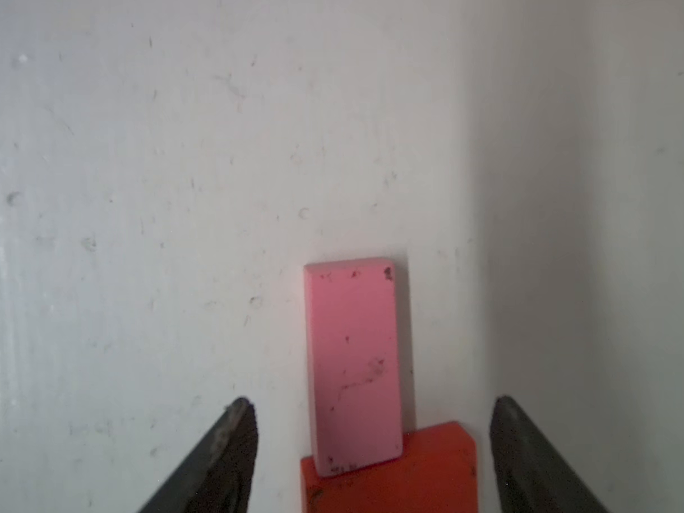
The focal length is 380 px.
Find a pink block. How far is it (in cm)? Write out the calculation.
Location: (356, 426)
Endpoints: (309, 369), (398, 365)
Apparent size = √((398 - 309)² + (369 - 365)²) = 89 px
True size ≈ 2.9 cm
Depth = focal length × true size / apparent size = 380 × 2.9 / 89 = 12.4 cm
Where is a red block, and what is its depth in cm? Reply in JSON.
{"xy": [408, 499], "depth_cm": 12.5}
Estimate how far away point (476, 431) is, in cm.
15.2
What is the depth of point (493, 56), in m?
0.155
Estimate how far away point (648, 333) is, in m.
0.181
